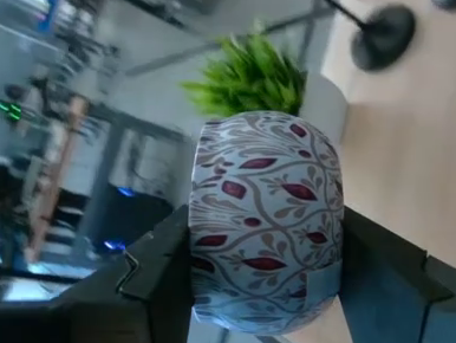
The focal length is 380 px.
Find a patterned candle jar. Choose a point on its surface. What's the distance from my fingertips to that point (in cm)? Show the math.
Where the fingertips would meet: at (267, 230), depth ≈ 11.0 cm
Patterned candle jar: at (265, 221), depth ≈ 8.6 cm
Forward = object depth − fingertip depth = 8.6 − 11.0 = -2.4 cm
Right of the fingertips ≈ -0.3 cm
Down from the fingertips ≈ -0.6 cm
Total distance = √(forward² + right² + down²) = √((-2.4)² + (-0.3)² + (-0.6)²) = 2.5 cm
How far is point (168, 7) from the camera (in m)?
3.620
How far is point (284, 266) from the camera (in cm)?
8.7
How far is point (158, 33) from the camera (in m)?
3.694
